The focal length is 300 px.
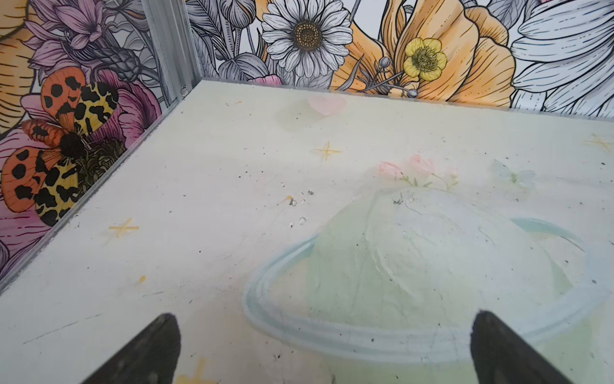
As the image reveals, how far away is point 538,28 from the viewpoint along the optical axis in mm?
343

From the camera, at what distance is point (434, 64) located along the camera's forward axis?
40.0 cm

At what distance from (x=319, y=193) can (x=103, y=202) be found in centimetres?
19.2

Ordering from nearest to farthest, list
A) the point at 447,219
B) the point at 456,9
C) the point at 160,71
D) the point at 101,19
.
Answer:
the point at 447,219 → the point at 101,19 → the point at 456,9 → the point at 160,71

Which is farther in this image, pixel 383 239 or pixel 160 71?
pixel 160 71

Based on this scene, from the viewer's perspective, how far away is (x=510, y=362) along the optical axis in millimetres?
78

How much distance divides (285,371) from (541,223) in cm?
24.0

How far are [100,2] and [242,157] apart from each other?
208mm

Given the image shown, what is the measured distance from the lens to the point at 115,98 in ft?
1.125

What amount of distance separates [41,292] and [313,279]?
0.187 metres

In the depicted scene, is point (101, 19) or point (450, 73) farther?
point (450, 73)

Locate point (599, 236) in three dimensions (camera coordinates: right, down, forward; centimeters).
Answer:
(25.0, 3.6, 24.5)

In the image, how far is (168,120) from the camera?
0.368 m

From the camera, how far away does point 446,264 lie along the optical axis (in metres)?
0.232

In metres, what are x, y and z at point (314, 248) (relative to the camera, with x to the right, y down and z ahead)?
(0.007, 0.041, 0.245)

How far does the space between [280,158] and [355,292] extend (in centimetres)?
15.4

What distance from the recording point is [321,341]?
200 mm

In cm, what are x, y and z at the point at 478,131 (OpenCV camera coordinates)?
(21.0, -6.9, 34.9)

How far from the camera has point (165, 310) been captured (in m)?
0.217

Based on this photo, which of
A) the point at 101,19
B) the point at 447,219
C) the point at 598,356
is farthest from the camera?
the point at 101,19

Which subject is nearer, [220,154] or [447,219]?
[447,219]

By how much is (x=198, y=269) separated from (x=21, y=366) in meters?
0.102

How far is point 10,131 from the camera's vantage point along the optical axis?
25.5 cm
